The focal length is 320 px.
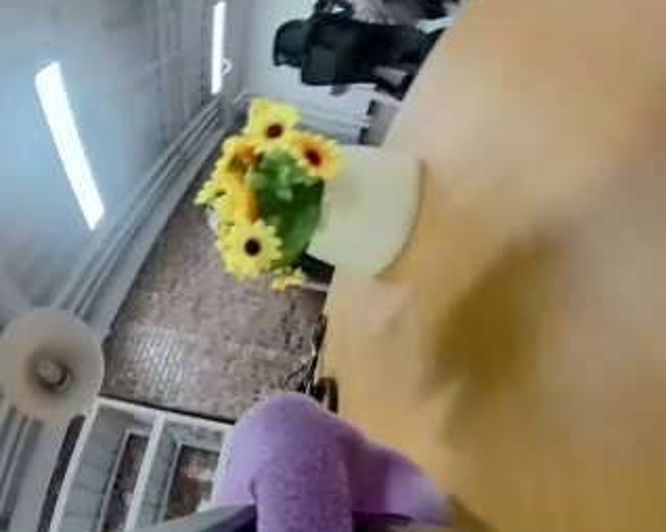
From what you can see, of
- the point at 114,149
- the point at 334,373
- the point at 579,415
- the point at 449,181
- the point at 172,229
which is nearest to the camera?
the point at 579,415

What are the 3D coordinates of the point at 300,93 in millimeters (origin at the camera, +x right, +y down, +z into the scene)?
(-437, -2582, 4668)

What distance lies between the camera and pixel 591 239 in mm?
95

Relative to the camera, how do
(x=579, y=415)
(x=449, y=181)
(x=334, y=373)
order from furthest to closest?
1. (x=334, y=373)
2. (x=449, y=181)
3. (x=579, y=415)

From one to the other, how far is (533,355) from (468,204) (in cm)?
10.7

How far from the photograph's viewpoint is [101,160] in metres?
2.698

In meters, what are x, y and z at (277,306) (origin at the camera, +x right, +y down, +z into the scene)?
(-0.539, 0.385, 3.047)

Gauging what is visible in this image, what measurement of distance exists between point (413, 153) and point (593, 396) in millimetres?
280

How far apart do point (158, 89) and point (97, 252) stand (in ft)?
7.052

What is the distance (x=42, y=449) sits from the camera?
1.616m

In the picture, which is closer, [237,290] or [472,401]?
[472,401]

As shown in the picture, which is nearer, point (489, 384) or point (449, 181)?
point (489, 384)

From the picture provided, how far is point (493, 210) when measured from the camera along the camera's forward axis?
6.33 inches

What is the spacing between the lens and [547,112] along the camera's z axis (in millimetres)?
132

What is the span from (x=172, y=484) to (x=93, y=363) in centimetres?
217.4

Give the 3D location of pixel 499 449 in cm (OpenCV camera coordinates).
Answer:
(6.7, 6.7, 10.2)

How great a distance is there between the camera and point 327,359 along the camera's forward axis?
19.39 inches

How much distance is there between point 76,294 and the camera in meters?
2.247

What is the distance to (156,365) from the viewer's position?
7.869 ft

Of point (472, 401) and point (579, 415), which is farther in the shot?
point (472, 401)

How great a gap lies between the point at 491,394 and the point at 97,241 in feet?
10.950

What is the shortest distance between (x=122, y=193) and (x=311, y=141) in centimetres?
378.5

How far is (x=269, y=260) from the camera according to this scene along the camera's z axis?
23.0 centimetres
